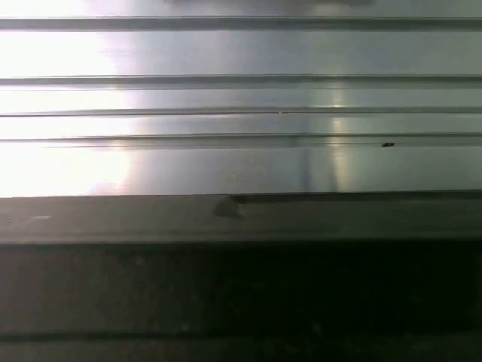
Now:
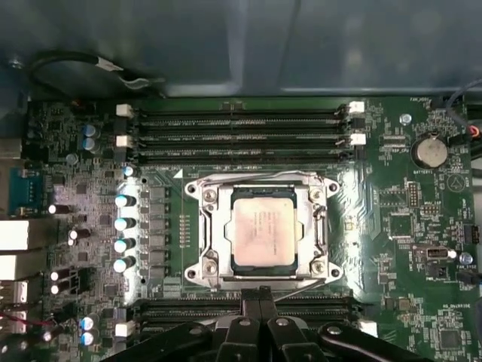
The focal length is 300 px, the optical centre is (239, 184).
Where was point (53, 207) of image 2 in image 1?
out of view
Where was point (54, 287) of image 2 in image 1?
out of view
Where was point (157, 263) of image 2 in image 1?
out of view
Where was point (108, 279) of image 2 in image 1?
out of view
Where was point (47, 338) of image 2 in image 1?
out of view
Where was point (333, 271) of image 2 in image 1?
out of view
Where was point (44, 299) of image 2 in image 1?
out of view
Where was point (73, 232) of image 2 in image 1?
out of view
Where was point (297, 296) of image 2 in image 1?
out of view
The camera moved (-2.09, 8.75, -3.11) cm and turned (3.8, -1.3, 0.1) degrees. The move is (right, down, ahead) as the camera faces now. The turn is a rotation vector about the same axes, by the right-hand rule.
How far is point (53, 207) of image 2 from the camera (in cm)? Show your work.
Match in image 1: out of view, so can't triangulate
Depth ~ 18.7 cm
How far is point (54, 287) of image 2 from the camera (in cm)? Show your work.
Match in image 1: out of view, so can't triangulate
Depth ~ 18.3 cm
